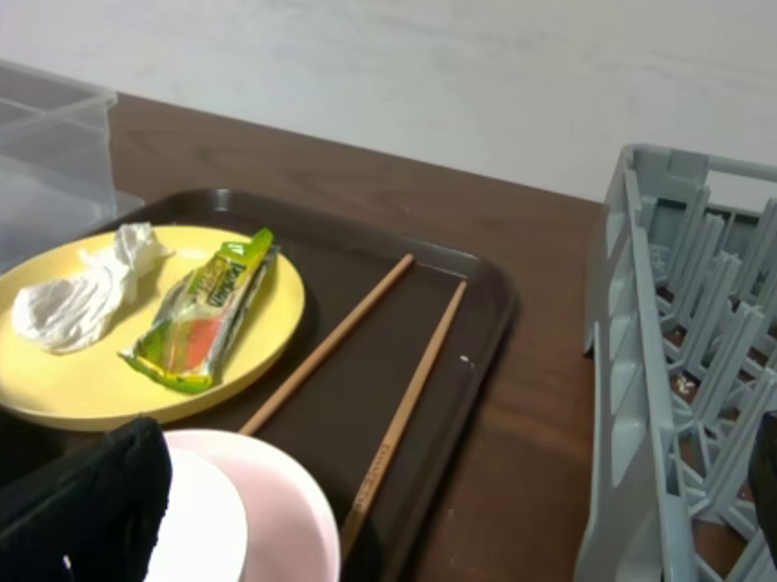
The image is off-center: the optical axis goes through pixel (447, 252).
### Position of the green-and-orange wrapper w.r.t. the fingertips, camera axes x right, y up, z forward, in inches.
(-5.9, -0.9, 9.4)

